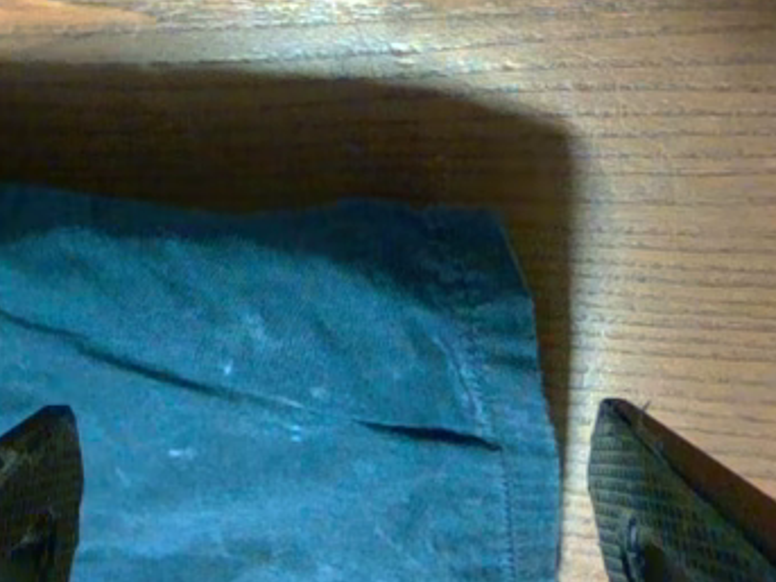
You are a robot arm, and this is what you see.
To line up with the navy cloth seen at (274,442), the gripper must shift left.
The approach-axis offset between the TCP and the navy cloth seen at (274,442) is 71 millimeters.
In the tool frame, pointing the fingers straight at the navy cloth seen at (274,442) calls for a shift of 14 millimeters to the left and 63 millimeters down.
